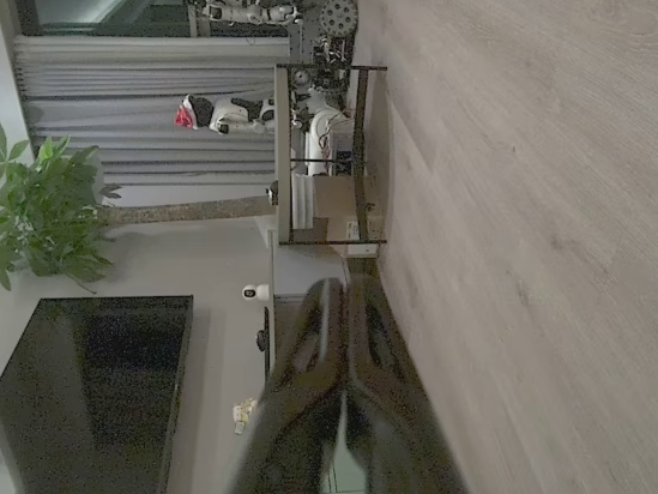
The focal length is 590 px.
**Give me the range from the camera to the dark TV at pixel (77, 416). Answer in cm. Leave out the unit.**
264.1

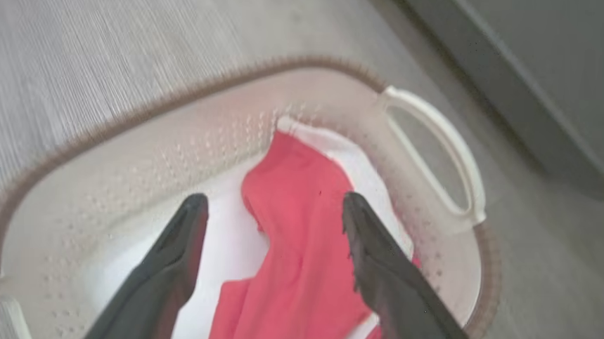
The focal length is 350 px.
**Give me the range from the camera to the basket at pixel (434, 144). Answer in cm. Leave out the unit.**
26.1

